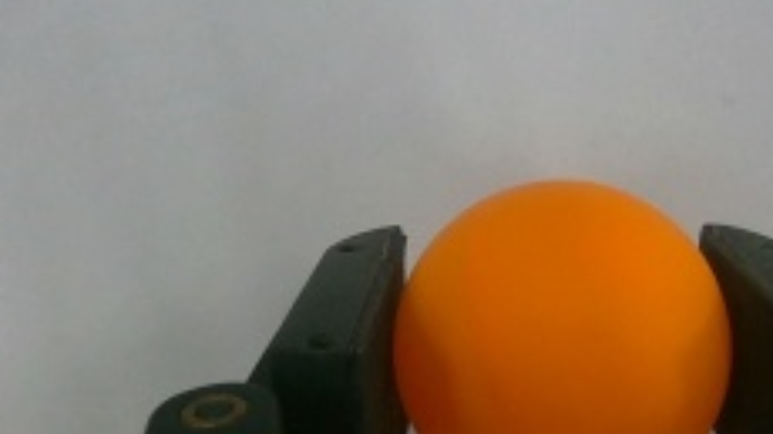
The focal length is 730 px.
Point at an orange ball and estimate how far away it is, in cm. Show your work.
Position in the image: (562, 321)
Edges: (394, 348), (727, 348)
Size in pixels = 727 − 394 = 333 px
True size ≈ 4.1 cm
Depth = focal length × true size ÷ size in pixels = 730 × 4.1 ÷ 333 = 9.0 cm
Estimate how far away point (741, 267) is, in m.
0.092
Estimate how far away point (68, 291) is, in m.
0.133
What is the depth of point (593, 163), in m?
0.128
